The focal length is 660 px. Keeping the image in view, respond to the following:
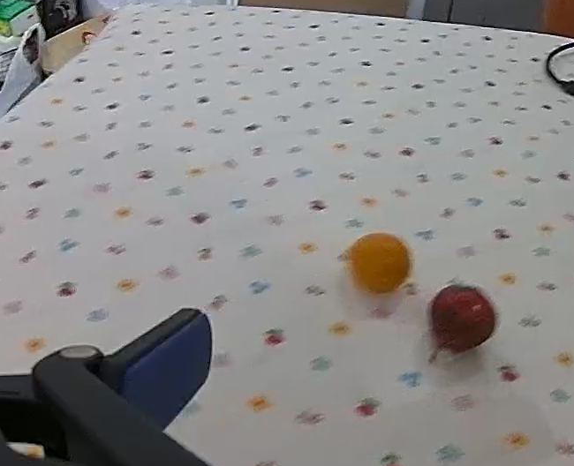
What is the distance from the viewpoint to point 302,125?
1.237ft

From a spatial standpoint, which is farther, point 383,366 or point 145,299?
point 145,299

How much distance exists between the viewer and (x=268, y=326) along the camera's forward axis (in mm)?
254

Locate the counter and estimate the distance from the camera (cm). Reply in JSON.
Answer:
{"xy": [263, 136], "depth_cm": 36.8}

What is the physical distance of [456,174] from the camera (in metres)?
0.344

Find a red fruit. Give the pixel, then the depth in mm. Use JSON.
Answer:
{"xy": [464, 320], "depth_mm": 233}

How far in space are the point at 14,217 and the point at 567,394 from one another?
0.831ft

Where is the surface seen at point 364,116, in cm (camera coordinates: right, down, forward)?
(4.6, -6.9, 38.8)

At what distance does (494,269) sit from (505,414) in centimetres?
8.2

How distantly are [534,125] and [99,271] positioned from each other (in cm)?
27.4

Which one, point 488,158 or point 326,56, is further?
point 326,56

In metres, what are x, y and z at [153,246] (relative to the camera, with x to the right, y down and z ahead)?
(-0.059, 0.007, 0.288)

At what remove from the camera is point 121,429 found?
0.081 meters

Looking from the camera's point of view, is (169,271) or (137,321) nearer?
(137,321)

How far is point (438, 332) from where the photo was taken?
240 millimetres

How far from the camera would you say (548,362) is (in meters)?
0.239

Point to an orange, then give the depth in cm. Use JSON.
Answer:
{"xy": [379, 262], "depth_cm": 26.2}

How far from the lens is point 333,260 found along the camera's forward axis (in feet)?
0.939

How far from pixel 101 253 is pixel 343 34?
29.4 centimetres

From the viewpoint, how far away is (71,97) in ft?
1.290
